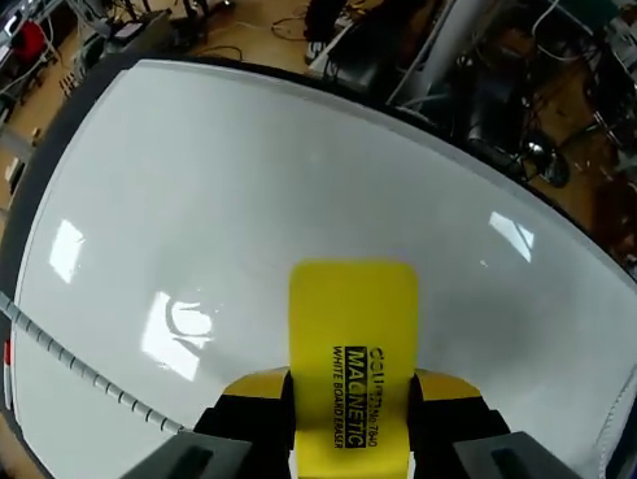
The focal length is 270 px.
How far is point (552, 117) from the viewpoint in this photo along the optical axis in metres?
1.137

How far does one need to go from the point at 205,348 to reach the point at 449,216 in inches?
8.33

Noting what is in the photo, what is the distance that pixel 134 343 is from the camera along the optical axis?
0.174 m

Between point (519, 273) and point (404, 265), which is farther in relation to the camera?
point (519, 273)

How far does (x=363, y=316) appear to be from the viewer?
3.62 inches

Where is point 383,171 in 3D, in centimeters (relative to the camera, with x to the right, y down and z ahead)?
(5.0, -5.4, 20.7)

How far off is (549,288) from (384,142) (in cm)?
20.5

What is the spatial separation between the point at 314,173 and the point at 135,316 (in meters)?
0.185

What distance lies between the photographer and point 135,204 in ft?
0.660

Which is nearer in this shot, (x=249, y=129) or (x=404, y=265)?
(x=404, y=265)

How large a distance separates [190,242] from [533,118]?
56.41 inches

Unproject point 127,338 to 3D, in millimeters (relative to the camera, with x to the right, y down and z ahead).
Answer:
(-160, 76, 175)

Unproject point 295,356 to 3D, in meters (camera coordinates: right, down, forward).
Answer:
(-0.009, 0.040, 0.089)

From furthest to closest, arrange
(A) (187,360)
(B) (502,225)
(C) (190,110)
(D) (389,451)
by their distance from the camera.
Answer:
(C) (190,110)
(B) (502,225)
(A) (187,360)
(D) (389,451)

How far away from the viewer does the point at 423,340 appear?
176 millimetres

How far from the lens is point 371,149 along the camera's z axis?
21.2 cm

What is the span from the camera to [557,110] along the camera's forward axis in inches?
45.93

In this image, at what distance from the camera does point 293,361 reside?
8.9cm

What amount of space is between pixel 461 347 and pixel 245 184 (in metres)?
0.207

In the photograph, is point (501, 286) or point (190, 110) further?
point (190, 110)

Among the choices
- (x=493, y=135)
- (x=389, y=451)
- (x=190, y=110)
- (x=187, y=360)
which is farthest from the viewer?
(x=493, y=135)

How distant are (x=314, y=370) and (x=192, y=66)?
1.047 feet

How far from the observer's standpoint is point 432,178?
8.14 inches
